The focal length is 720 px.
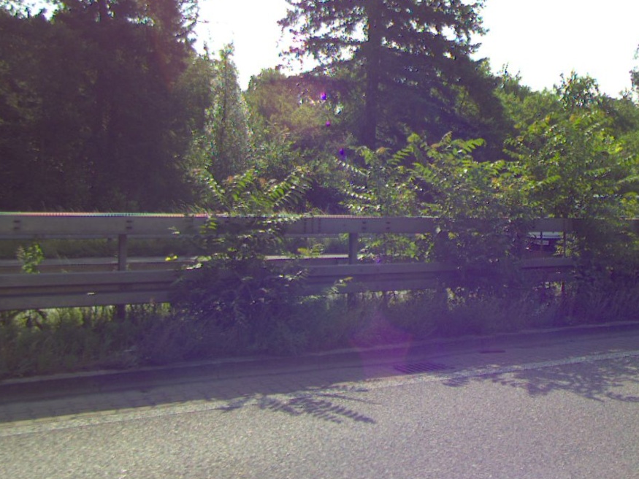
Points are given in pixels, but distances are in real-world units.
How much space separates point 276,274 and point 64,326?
1.96 meters

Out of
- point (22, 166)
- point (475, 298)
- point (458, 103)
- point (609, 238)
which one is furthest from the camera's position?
point (458, 103)

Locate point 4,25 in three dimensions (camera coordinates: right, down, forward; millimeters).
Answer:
(-11409, -7470, 26511)

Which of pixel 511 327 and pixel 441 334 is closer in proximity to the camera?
pixel 441 334

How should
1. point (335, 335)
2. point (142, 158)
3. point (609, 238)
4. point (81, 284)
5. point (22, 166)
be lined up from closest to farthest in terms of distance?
point (81, 284) → point (335, 335) → point (609, 238) → point (22, 166) → point (142, 158)

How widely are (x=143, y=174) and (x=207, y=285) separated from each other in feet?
87.5

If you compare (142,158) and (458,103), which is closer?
(142,158)

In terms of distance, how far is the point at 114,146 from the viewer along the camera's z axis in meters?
32.3

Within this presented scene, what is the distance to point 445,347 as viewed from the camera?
762 centimetres

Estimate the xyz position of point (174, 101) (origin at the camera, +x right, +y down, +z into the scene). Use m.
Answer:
(-6.43, -5.93, 32.21)

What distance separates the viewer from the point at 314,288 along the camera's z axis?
747cm

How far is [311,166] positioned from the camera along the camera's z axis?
44440 mm

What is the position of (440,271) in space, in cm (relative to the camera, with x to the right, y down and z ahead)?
(144, 36, 848)

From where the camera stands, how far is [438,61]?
117 feet

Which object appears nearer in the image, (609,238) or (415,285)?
(415,285)

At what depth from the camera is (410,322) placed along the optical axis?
7663mm

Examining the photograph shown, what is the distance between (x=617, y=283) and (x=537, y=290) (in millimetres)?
1225

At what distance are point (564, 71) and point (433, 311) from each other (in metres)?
59.8

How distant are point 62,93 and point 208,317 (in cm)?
2600

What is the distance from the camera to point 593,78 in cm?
6195

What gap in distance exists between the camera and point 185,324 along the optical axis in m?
6.71

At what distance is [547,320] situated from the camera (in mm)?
8498

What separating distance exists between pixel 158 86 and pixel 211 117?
9.83m
